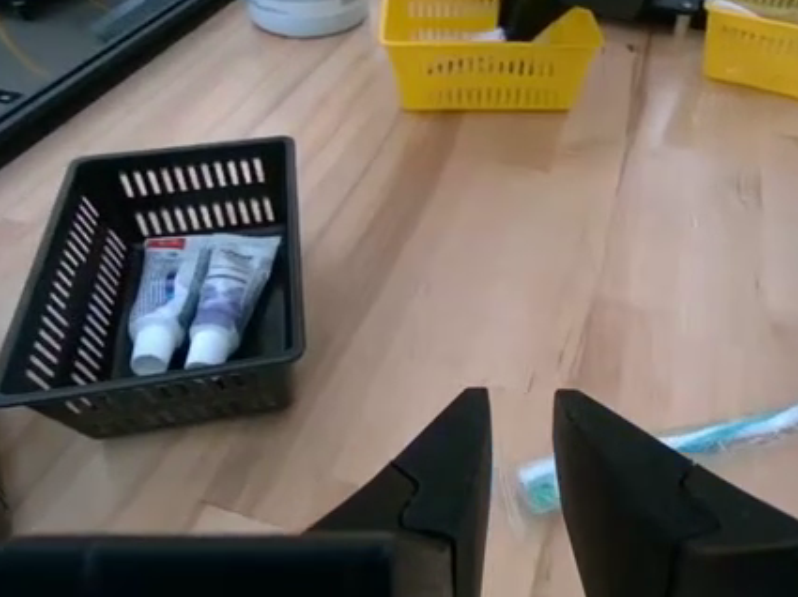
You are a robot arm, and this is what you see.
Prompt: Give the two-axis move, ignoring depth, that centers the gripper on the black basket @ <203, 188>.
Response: left by 0.156 metres, up by 0.008 metres

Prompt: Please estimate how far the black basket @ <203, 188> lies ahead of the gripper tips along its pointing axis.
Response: approx. 0.239 metres

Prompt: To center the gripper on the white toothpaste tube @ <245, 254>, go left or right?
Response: left

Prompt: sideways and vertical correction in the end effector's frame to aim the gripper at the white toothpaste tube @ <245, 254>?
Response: left by 0.131 metres, down by 0.025 metres

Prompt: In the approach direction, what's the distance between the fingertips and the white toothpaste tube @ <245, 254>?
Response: approx. 0.220 metres

